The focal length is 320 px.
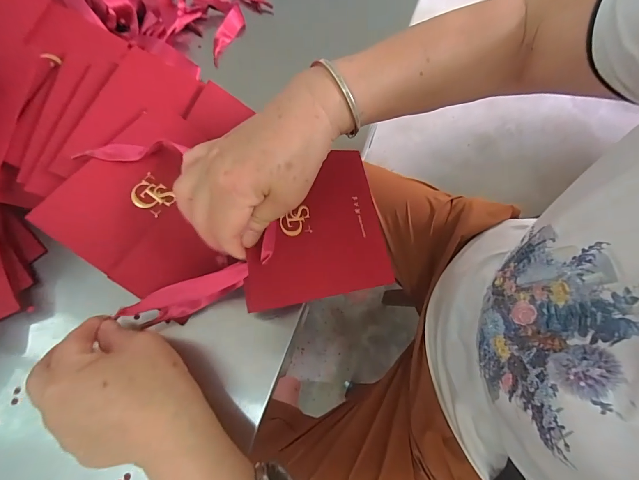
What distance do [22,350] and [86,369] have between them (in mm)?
132

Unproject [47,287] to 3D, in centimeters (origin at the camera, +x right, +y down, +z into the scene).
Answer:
(-24.4, 4.2, 29.0)

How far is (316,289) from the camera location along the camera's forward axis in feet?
0.91

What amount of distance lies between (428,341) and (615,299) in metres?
0.23

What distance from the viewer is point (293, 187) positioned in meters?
0.22

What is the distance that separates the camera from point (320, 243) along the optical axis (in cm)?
29.5

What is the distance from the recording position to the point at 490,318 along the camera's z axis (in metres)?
0.30

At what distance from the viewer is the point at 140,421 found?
18.8 centimetres

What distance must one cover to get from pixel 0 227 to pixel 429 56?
38.2 cm

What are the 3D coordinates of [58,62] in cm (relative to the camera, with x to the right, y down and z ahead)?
(-26.3, -17.8, 32.5)

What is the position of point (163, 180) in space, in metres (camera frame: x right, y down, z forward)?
(-0.134, -0.052, 0.279)

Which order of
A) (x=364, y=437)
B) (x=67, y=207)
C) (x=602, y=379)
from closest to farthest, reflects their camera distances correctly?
(x=602, y=379), (x=67, y=207), (x=364, y=437)

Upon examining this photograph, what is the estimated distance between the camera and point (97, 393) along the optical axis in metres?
0.19

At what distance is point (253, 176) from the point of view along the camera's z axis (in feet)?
0.68

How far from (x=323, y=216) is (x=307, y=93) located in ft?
0.38

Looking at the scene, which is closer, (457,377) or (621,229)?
(621,229)

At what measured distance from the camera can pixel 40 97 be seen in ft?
1.01

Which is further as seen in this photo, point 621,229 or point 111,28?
point 111,28

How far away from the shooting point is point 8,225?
0.946ft

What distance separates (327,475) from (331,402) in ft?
1.98

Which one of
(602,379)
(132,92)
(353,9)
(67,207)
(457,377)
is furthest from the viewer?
(353,9)

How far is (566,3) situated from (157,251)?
0.36m

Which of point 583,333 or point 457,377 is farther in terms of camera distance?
point 457,377
